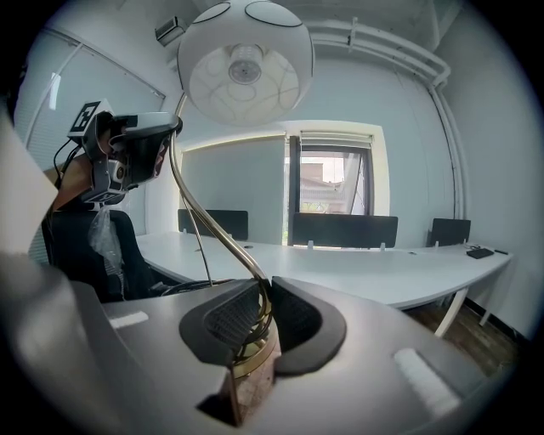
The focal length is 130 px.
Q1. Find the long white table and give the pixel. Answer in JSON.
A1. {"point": [357, 262]}

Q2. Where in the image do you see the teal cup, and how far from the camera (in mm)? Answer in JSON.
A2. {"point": null, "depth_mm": null}

